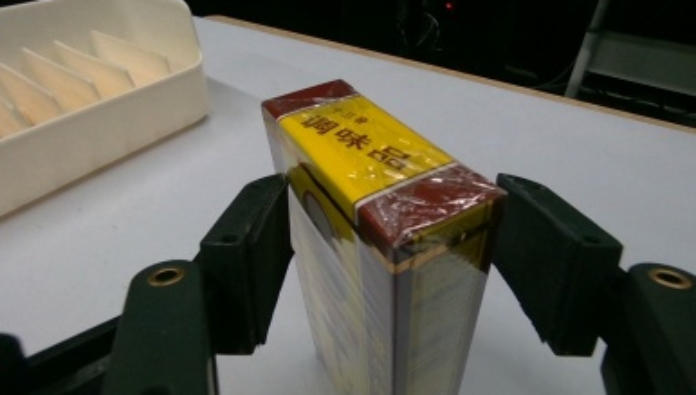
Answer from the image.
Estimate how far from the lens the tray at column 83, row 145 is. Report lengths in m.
Its depth is about 0.268 m.

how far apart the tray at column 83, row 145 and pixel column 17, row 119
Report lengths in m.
It comes to 0.037 m.

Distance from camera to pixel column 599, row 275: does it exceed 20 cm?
No.

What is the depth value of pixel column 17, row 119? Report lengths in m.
The camera is 0.244 m from pixel column 17, row 119.

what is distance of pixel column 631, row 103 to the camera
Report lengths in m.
1.433 m.

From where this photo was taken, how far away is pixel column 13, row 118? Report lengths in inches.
Roughly 9.6 in.

